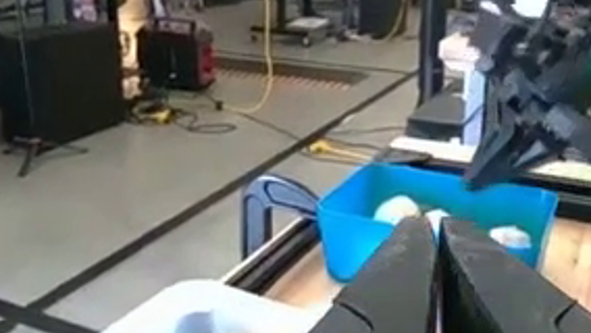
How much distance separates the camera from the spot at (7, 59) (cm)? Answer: 360.9 cm
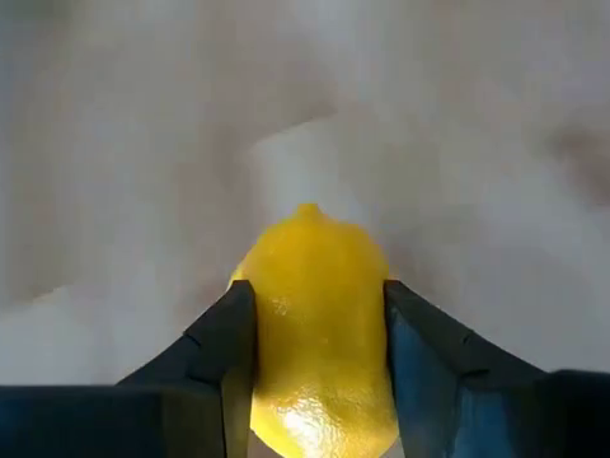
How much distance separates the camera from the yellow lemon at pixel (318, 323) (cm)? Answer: 8.9 cm
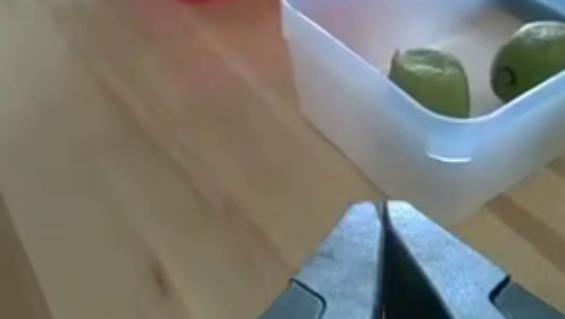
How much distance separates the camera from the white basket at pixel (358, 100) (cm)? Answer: 26.7 cm
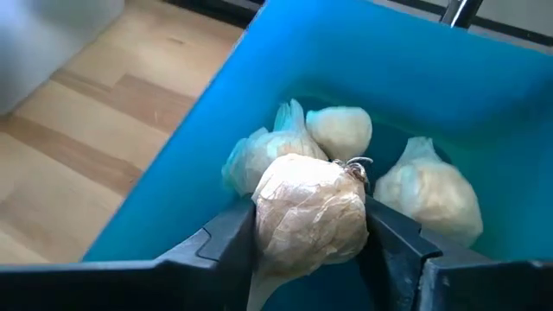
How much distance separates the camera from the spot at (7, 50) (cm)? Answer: 16.1 cm
